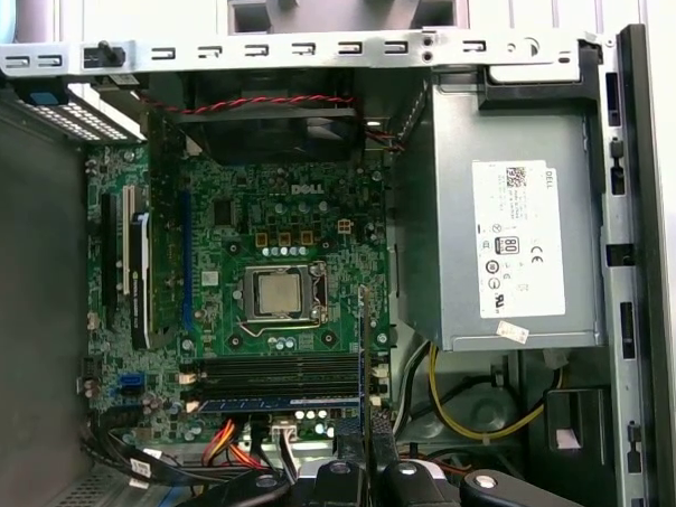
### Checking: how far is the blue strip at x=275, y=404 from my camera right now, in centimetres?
33.7

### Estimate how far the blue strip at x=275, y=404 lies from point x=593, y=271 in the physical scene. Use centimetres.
23.5

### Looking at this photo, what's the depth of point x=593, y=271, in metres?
0.219

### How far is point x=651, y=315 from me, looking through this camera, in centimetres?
20.5

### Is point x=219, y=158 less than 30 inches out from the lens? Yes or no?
yes

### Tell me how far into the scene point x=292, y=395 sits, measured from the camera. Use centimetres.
34.8

